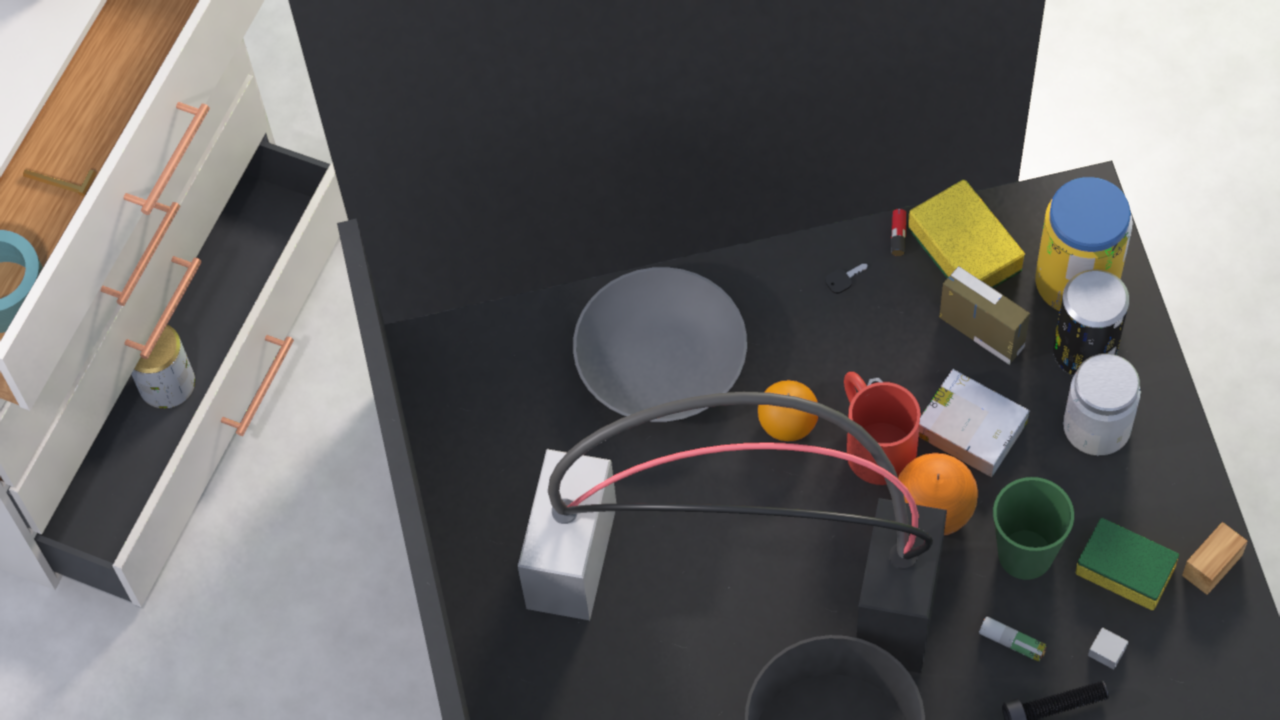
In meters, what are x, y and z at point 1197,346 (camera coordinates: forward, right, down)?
(3.645, 0.725, -0.018)

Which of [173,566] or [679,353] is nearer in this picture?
[679,353]

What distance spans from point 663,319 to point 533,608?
0.352 m

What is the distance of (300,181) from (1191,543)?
4.754ft

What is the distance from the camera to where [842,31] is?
315.9cm

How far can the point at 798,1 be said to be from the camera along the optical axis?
3085 mm

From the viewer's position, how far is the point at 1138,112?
3.811m

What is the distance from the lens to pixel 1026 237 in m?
2.982

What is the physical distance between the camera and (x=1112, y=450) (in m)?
2.851

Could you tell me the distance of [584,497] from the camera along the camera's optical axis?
8.939ft

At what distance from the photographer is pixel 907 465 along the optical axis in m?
2.807

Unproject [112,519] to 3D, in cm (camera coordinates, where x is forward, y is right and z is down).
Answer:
(358.4, -67.5, 20.4)

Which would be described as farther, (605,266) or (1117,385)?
(605,266)

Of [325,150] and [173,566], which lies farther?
[325,150]

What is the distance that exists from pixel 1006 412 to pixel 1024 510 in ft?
0.384

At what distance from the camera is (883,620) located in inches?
104.73

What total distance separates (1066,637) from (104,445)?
1418 mm
